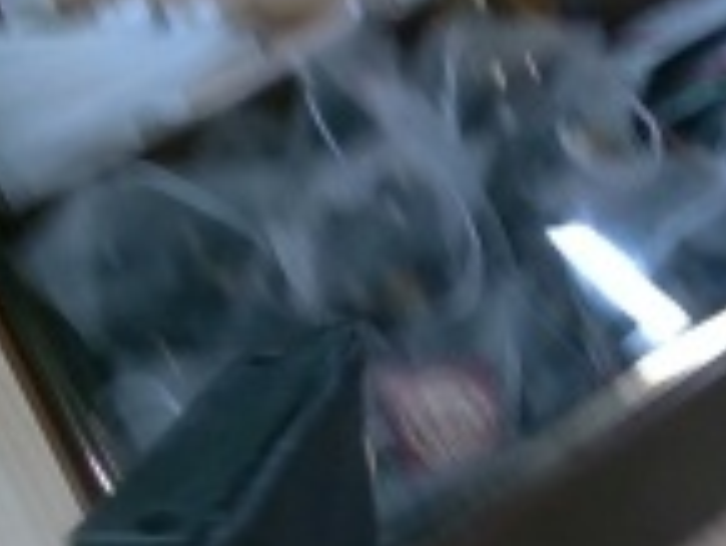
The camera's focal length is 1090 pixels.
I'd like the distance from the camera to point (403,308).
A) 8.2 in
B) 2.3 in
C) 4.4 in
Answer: A
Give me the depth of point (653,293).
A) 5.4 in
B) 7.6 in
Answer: B
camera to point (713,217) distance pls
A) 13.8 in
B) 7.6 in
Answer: B
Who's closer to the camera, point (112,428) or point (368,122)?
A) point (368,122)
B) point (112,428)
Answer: B
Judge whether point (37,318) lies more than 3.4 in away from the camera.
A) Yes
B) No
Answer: A
